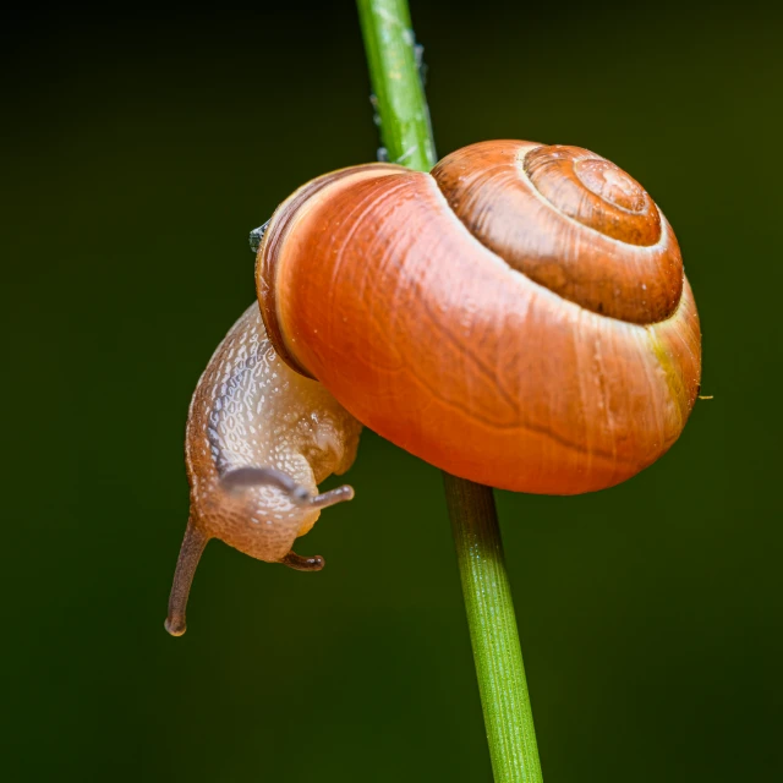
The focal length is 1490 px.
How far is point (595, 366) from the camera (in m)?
0.07
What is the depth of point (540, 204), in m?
0.07
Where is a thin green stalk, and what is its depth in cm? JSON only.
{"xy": [492, 631], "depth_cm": 7.0}
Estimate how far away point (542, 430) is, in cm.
6.7
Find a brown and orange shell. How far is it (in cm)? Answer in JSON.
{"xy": [492, 313], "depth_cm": 6.7}
